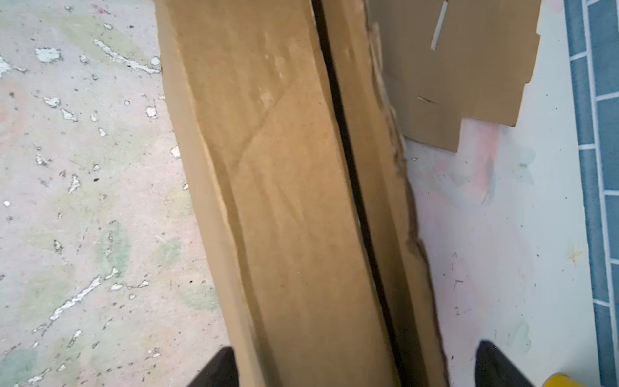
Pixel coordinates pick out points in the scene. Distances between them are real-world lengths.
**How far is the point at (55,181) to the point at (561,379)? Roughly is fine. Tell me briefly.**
roughly 554 mm

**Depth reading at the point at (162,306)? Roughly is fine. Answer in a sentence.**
The camera is 254 mm from the point at (162,306).

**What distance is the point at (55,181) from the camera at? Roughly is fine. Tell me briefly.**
Maybe 232 mm.

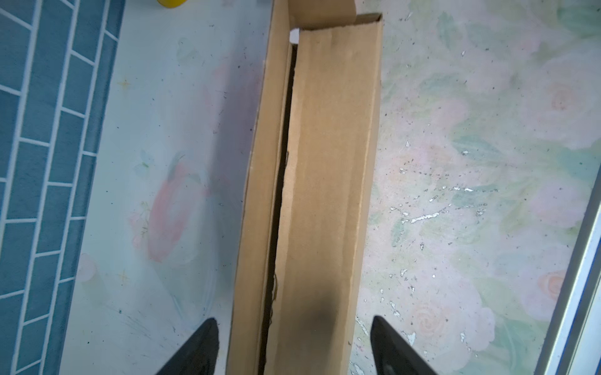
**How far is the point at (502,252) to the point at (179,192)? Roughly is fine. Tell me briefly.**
roughly 451 mm

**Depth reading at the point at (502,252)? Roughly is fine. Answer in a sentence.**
The camera is 239 mm from the point at (502,252).

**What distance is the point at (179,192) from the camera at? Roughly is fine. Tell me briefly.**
Maybe 356 mm.

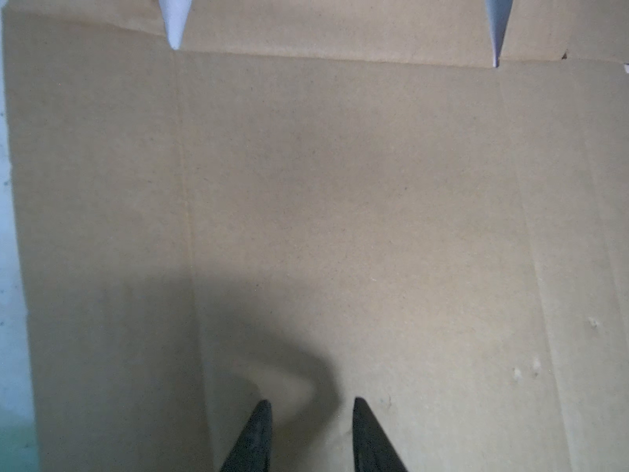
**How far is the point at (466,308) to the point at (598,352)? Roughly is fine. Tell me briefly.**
roughly 88 mm

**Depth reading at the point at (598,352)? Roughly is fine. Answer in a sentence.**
The camera is 142 mm from the point at (598,352).

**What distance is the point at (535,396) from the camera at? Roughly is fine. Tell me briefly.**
Maybe 128 mm.

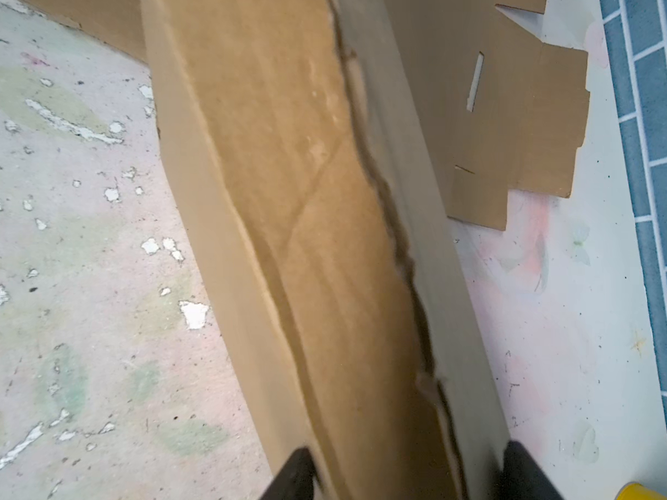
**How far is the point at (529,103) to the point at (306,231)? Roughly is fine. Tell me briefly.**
roughly 339 mm

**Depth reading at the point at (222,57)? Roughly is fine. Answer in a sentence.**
The camera is 81 mm from the point at (222,57).

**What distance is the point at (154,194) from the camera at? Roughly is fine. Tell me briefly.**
Maybe 228 mm.

